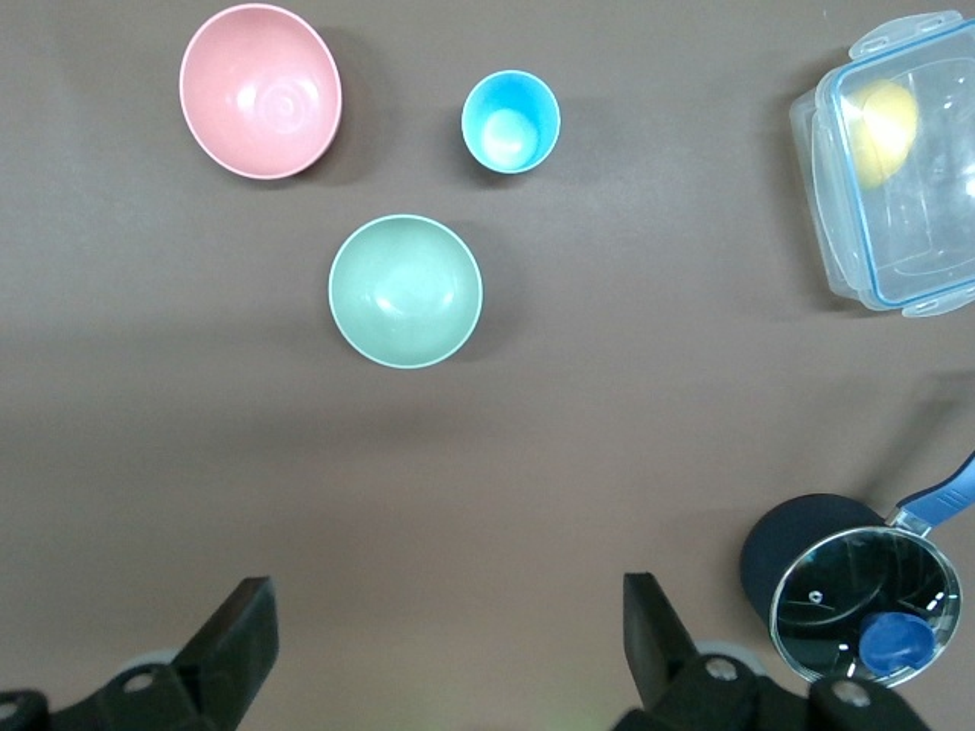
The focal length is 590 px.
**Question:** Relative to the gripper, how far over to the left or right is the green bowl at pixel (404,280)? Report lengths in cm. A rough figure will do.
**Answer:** 7 cm left.

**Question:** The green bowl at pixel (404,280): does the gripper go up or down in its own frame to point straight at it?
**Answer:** Up.

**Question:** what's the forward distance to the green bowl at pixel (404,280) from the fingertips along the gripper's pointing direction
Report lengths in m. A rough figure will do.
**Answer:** 0.41 m.

